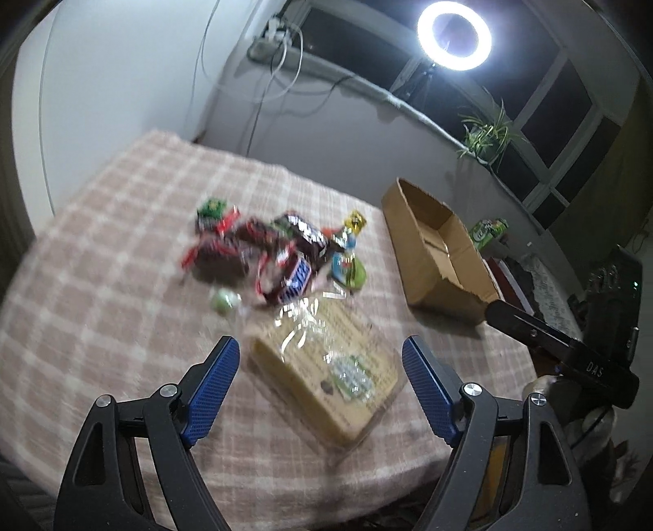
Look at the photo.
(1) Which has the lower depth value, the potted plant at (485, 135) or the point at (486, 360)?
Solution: point at (486, 360)
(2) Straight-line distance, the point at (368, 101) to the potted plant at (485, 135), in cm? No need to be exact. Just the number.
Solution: 41
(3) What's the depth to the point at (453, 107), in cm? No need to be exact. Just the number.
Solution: 65
